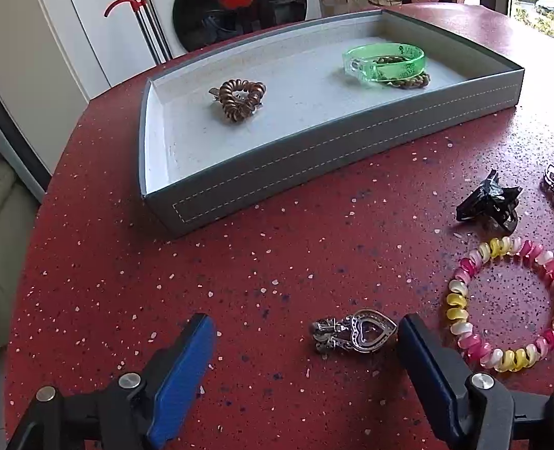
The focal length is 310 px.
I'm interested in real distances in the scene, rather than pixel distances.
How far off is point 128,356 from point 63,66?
2.933 ft

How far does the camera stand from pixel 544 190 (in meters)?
0.14

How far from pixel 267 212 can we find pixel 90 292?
0.410 ft

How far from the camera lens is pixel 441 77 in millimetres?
229

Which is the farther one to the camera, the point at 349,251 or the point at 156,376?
the point at 349,251

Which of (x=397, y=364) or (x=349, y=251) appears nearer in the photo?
(x=397, y=364)

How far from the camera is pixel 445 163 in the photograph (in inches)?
6.69

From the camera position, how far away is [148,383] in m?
0.07

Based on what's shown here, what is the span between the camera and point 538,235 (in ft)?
0.41

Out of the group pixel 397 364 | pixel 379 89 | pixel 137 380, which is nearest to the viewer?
pixel 137 380

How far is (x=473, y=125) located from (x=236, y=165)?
0.557 ft

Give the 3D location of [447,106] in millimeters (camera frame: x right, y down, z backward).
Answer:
(109, -79, -172)

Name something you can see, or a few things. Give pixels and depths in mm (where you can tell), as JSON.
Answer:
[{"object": "green bangle", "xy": [384, 61]}, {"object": "grey tray", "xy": [327, 158], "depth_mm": 174}, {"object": "silver heart brooch", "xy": [355, 335], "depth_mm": 115}, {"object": "brown coil hair tie", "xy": [240, 93]}]

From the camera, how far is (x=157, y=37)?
2.528 ft

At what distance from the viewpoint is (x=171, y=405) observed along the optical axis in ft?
0.24

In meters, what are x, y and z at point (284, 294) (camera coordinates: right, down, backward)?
(0.003, 0.032, -0.141)

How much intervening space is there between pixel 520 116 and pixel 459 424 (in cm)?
24.4

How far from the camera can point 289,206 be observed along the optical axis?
0.17m
